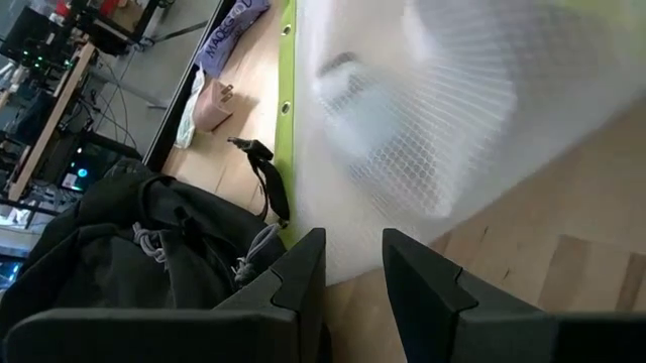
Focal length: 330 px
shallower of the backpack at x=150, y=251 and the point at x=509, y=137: the point at x=509, y=137
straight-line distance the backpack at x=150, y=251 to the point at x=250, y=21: 31 centimeters
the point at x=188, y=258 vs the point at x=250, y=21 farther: the point at x=250, y=21
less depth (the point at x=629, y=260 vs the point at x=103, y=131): the point at x=629, y=260
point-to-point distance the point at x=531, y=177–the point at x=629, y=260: 5 centimeters
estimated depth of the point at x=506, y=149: 16 centimeters
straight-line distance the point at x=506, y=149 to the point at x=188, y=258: 20 centimeters
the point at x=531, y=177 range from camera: 15 centimeters
